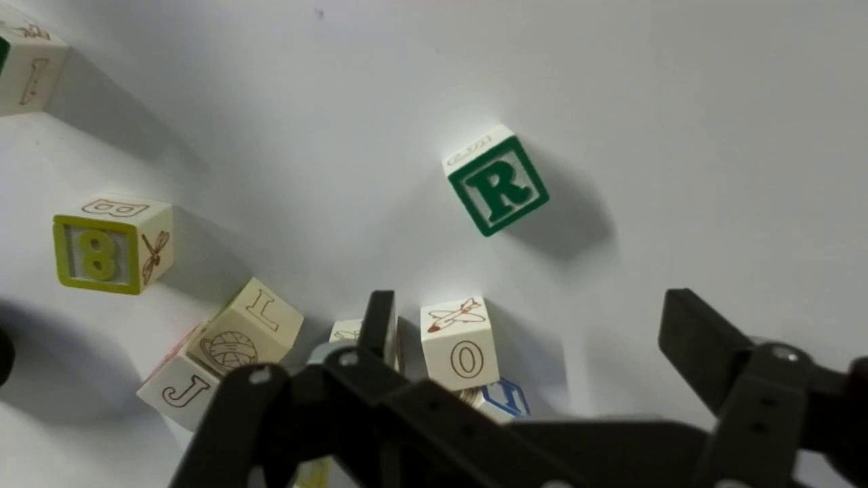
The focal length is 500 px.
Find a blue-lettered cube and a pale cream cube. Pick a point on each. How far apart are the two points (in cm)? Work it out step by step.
Blue-lettered cube: at (496, 398), depth: about 23.3 cm
Pale cream cube: at (456, 322), depth: about 22.1 cm
Gap in the image plane: about 4.2 cm
Depth gap = 23.3 - 22.1 = 1.2 cm
Distance = sqrt(gap in the image plane^2 + depth gap^2) = sqrt(4.2^2 + 1.2^2) = 4.4 cm
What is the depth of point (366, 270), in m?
0.234
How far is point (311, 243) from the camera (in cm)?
22.9
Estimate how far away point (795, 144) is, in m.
0.221
